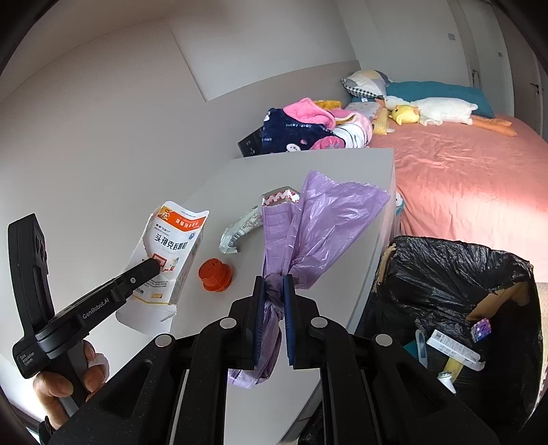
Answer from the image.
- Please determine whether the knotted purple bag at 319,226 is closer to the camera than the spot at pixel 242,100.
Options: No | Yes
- Yes
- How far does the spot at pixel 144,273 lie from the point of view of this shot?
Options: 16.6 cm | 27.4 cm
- 16.6 cm
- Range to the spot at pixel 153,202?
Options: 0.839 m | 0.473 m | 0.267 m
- 0.473 m
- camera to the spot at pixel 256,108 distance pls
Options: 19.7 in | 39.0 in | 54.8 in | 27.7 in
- 27.7 in
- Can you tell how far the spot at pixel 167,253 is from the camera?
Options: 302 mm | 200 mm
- 200 mm
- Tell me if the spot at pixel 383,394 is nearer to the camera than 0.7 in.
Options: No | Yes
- No
